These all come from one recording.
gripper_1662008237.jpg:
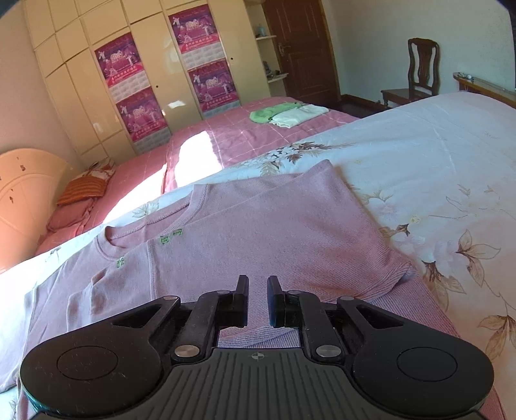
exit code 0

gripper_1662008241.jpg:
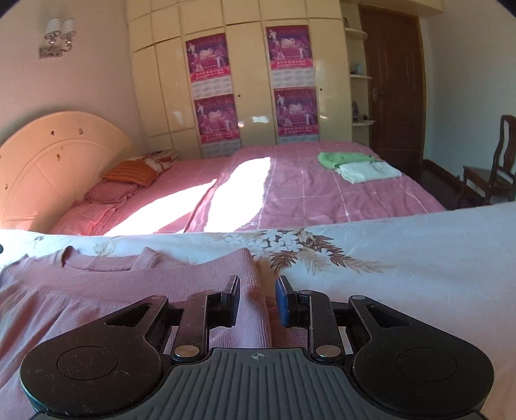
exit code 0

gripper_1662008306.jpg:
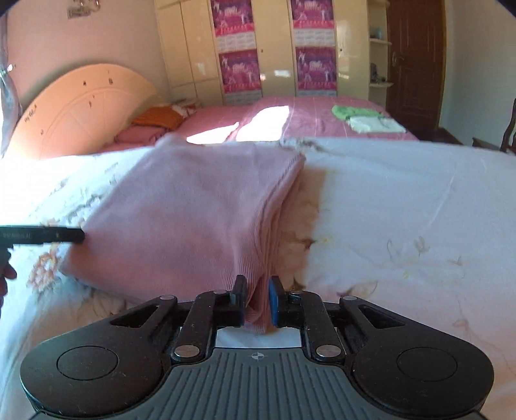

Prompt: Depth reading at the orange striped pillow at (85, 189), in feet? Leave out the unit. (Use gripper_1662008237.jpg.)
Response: 4.3

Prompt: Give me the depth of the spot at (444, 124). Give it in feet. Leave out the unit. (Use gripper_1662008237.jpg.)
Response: 1.0

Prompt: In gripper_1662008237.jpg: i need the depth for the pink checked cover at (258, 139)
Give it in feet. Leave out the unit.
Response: 3.5

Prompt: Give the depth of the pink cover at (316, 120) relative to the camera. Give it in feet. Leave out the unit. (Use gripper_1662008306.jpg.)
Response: 3.9

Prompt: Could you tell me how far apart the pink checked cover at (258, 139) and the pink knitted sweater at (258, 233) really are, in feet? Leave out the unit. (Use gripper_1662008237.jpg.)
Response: 3.0

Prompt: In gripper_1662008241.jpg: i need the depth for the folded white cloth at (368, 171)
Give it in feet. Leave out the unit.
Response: 3.3

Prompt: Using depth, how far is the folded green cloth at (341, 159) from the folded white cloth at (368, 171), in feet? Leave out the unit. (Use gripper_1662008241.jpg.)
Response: 0.7

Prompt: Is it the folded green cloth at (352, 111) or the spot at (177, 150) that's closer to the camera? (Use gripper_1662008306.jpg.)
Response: spot at (177, 150)

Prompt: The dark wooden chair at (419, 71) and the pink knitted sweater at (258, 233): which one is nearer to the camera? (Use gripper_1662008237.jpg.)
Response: pink knitted sweater

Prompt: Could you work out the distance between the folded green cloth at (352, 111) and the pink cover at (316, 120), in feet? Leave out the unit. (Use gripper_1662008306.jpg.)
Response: 0.8

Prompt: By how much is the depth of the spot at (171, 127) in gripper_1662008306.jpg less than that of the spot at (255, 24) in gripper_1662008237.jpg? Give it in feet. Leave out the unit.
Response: 1.4

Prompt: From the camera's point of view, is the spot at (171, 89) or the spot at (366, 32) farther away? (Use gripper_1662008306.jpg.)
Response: spot at (171, 89)

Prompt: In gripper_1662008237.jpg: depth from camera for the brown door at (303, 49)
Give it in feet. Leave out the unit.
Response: 7.7

